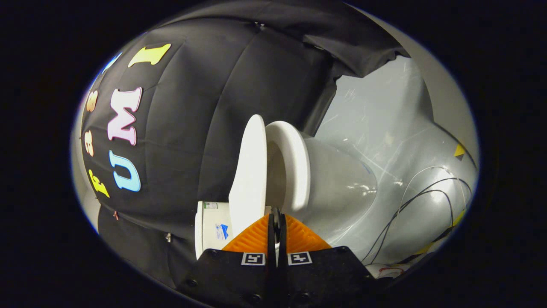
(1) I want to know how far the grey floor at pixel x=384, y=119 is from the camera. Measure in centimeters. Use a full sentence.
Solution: The estimated depth of the grey floor at pixel x=384, y=119 from the camera is 45.0 centimeters.
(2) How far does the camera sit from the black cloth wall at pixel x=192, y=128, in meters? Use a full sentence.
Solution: The camera is separated from the black cloth wall at pixel x=192, y=128 by 0.614 meters.
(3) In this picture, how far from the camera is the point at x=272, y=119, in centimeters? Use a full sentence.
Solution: The point at x=272, y=119 has a depth from the camera of 80.8 centimeters.
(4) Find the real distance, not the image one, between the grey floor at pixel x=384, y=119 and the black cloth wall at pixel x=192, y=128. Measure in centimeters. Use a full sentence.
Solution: As the crow flies, the grey floor at pixel x=384, y=119 to the black cloth wall at pixel x=192, y=128 is 94.0 centimeters.
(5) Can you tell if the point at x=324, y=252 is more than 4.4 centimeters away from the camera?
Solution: Yes
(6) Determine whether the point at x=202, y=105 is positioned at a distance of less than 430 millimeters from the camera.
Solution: No
